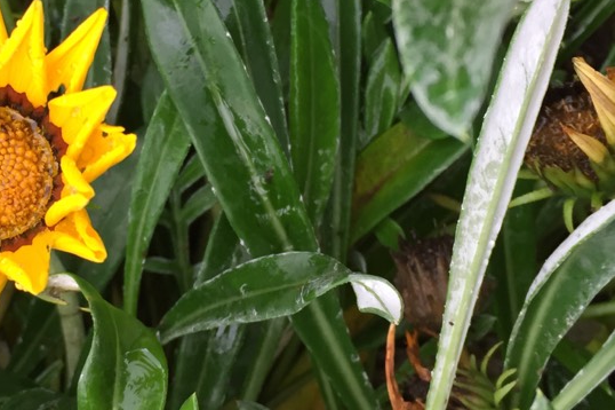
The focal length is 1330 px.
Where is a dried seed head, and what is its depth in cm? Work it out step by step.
Pixel: (424, 280)
Opposite edges: (422, 330), (428, 237)
Apparent span = √((428 - 422)² + (330 - 237)²) = 93 px
Actual span ≈ 1.9 cm
Distance from the camera = focal length × actual span / apparent span = 1330 × 1.9 / 93 = 27.2 cm
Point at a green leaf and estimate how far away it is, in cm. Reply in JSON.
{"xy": [493, 191], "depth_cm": 22.7}
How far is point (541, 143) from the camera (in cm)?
26.5
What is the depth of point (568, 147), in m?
0.263
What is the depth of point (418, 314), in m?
0.280
